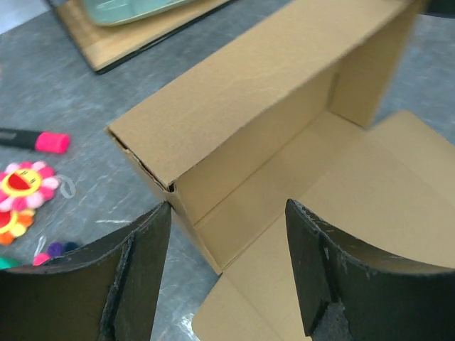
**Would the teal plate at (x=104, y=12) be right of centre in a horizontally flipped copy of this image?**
Yes.

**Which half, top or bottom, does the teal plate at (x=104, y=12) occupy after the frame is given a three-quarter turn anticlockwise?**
Top.

